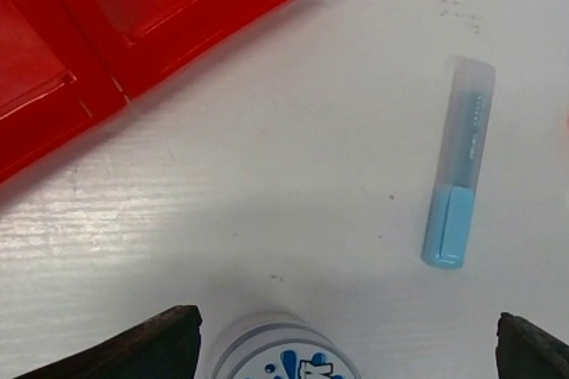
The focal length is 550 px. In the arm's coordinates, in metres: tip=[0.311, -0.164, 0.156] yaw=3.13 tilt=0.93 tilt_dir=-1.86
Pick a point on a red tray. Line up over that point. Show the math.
Red tray: at (55, 20)
Going straight down, the gripper lands at: (261, 292)
Error right in the image ~ -0.084 m
Error up in the image ~ 0.101 m
Image right, in the arm's axes = (cos(yaw), sin(yaw)) = (cos(3.13), sin(3.13)) = (-1.000, 0.012)
Image up, in the arm's axes = (-sin(yaw), cos(yaw)) = (-0.012, -1.000)
Move = error right * image right + error up * image up = -0.084 * (-1.000, 0.012) + 0.101 * (-0.012, -1.000) = (0.083, -0.102) m
Target = tip + move = (0.311, -0.164) + (0.083, -0.102) = (0.394, -0.266) m
Length of the move = sqrt(0.083**2 + (-0.102)**2) = 0.132 m
Lined up to begin with (within 0.02 m)? 0.132 >= 0.02, so no
